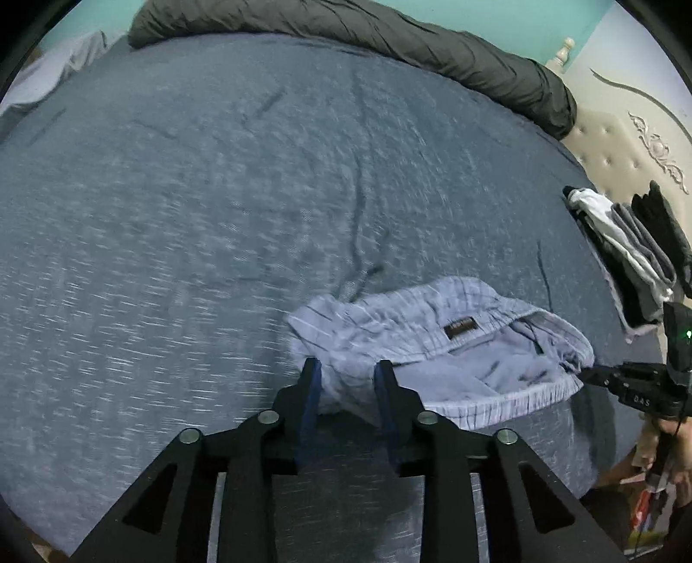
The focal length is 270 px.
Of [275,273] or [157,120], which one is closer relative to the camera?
[275,273]

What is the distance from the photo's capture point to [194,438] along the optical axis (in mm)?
65

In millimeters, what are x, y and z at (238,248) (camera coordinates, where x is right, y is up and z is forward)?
(-87, 35, 195)

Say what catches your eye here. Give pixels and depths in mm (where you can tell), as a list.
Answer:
- dark grey duvet [389, 39]
- blue-grey bed [216, 195]: 207 mm
- cream tufted headboard [613, 143]

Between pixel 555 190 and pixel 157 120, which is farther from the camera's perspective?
pixel 555 190

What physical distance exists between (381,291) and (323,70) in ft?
1.611

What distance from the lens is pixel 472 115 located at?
0.493 m

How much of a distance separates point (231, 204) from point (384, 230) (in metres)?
0.143

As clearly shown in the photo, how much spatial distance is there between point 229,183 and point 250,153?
5.1 cm

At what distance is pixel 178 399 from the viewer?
0.445 feet

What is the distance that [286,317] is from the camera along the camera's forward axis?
0.184 metres

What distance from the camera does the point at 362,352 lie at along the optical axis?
0.174 meters

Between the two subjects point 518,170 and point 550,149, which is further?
point 550,149

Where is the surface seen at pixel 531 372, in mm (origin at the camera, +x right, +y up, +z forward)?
(167, -72, 188)

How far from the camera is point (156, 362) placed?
140 mm

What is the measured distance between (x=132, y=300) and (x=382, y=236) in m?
0.223

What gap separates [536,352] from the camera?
20.5 cm

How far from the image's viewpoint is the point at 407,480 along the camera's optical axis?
0.494 ft
